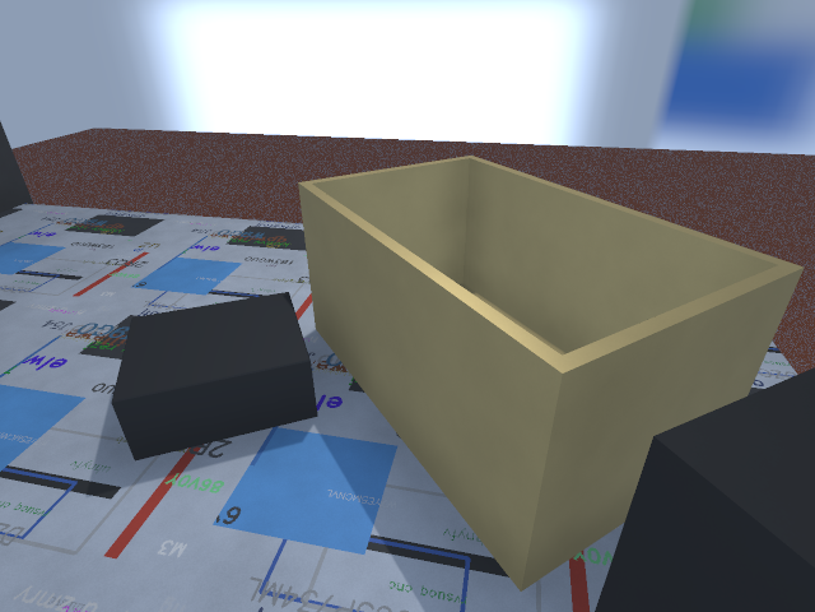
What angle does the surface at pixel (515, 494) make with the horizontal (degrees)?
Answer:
90
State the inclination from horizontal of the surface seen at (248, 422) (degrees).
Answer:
90
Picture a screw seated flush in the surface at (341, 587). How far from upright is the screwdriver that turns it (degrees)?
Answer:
0
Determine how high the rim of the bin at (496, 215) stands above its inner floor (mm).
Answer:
117
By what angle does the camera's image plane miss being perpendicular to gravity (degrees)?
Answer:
60
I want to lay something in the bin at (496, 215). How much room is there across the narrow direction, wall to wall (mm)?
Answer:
139
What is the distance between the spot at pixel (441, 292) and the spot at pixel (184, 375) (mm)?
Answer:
168
